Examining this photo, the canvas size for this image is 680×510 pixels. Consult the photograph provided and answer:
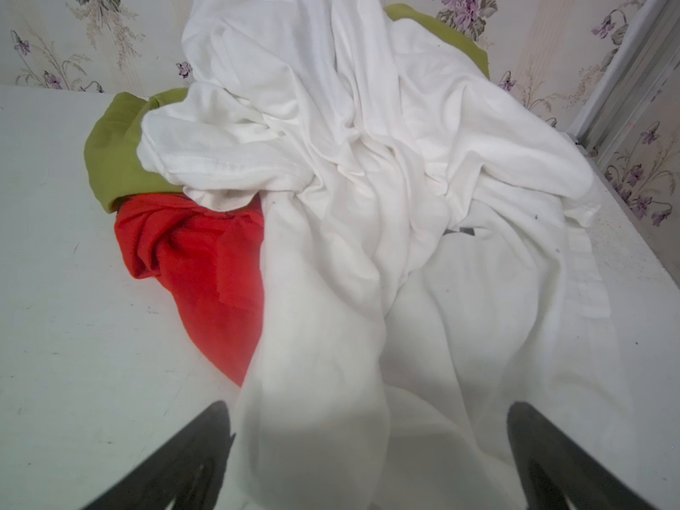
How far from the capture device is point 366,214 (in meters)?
0.181

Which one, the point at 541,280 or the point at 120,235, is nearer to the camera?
the point at 541,280

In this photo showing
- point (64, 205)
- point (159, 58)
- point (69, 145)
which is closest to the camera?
point (64, 205)

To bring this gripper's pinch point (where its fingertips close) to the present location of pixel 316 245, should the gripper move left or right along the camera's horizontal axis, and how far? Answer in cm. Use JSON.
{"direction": "left", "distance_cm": 2.0}

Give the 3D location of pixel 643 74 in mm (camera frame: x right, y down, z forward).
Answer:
(364, -203, 308)

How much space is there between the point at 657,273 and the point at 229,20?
0.379 metres

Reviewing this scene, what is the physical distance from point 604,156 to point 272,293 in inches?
19.33

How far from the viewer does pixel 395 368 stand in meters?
0.155

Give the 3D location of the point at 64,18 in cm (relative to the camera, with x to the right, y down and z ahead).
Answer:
(-35.2, -28.6, 40.2)

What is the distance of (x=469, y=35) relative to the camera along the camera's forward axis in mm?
340

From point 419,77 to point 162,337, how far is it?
0.767 ft

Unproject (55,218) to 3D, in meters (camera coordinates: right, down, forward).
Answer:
(-0.242, -0.029, 0.269)

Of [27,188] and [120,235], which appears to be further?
[27,188]

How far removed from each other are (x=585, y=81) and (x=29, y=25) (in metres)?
0.735

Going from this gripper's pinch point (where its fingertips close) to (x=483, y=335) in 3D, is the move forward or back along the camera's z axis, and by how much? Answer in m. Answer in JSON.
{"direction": "forward", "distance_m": 0.049}

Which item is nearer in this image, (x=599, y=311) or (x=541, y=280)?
(x=541, y=280)

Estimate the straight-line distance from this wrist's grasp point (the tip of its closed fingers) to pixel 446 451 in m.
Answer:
0.079

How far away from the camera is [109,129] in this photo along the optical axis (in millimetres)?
278

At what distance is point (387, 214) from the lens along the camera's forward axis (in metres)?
0.184

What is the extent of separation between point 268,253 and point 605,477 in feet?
0.477

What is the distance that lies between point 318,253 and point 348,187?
5.5 centimetres

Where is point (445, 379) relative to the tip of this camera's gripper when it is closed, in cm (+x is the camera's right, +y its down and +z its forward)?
(4.7, 1.1, 5.1)

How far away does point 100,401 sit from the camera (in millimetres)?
175

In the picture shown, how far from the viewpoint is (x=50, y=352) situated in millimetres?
194

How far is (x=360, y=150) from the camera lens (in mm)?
198

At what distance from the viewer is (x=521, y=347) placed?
149 millimetres

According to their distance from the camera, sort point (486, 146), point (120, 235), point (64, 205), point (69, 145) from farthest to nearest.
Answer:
point (69, 145) > point (64, 205) > point (120, 235) > point (486, 146)
